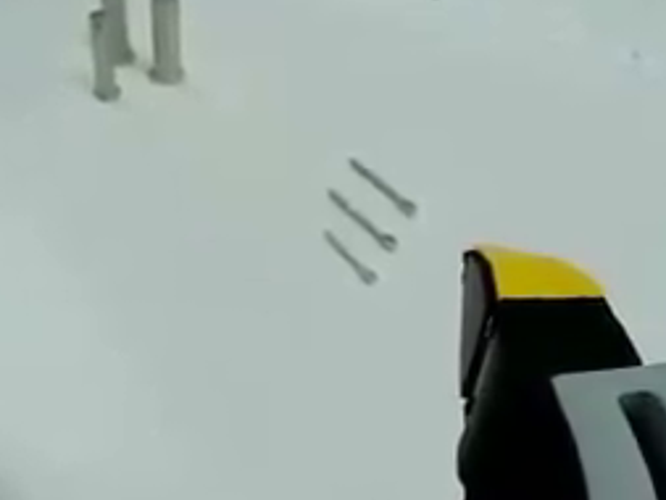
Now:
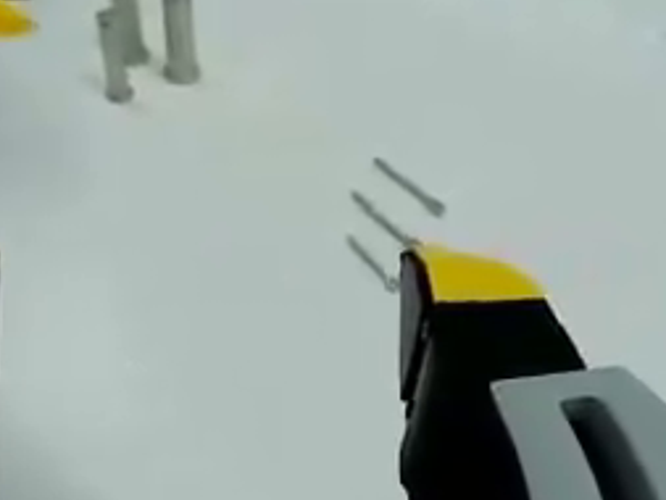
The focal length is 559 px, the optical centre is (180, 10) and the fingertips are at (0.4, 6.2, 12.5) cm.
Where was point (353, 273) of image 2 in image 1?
[332, 269]
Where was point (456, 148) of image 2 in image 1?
[428, 153]
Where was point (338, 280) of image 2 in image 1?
[318, 278]
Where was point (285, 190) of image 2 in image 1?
[266, 188]
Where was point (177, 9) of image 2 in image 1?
[165, 12]
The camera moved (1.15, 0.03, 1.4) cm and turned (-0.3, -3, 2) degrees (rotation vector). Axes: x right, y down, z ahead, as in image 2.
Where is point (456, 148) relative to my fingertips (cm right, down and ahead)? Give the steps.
Same point in image 1: (428, 153)
Lens distortion: too large to triangulate
Depth ≈ 29.0 cm
Right of the camera ≈ 16.1 cm
Down from the camera ≈ 8.1 cm
From the fingertips = (right, down, depth) - fingertips = (16.1, 8.1, 29.0) - (0.4, 6.2, 12.5) = (15.7, 1.9, 16.5) cm
Would the fingertips close on that exact spot? no
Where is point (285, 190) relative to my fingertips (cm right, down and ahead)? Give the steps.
Same point in image 1: (266, 188)
Lens distortion: small
With the camera's turn undone = (266, 188) rotated by (0.3, 3, -2) degrees = (302, 183)
Parallax in x = 302 - 285 = 17 px
Pixels from centre = 302 - 180 = 122 px
Depth = (focal length * move right - pixels from centre * move ahead) / parallax = (559 * 1.15 - 122 * 1.4) / 17 = (642.85 - 170.8) / 17 = 472.05 / 17 = 27.8 cm
Right of the camera ≈ 5.5 cm
Down from the camera ≈ 9.5 cm
From the fingertips = (right, down, depth) - fingertips = (5.5, 9.5, 27.8) - (0.4, 6.2, 12.5) = (5.1, 3.3, 15.3) cm
Would the fingertips close on that exact spot? no
